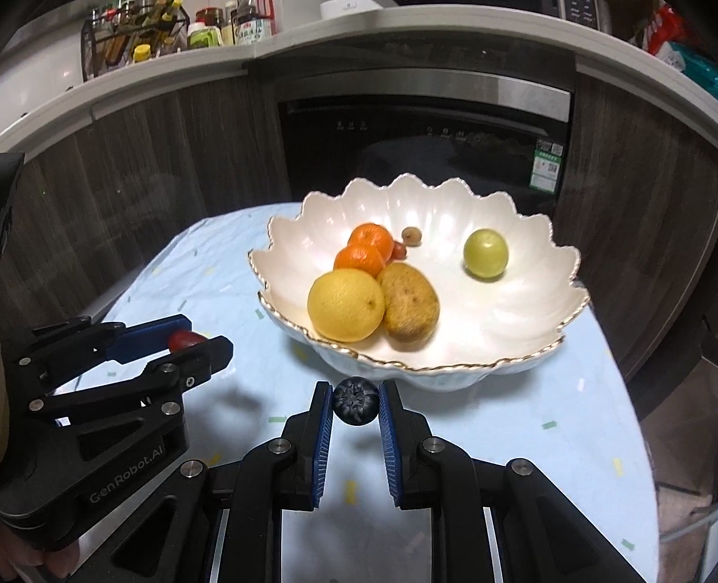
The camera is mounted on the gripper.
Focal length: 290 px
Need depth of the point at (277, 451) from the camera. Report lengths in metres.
Its depth is about 0.073 metres.
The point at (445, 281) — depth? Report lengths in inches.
11.1 inches, roughly.
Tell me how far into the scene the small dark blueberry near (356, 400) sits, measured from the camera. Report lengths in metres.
Approximately 0.113 metres.
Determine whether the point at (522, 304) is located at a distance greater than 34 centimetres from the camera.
nope
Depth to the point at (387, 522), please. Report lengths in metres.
About 0.127 metres.
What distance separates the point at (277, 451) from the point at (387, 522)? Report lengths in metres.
Straight line: 0.108 metres.
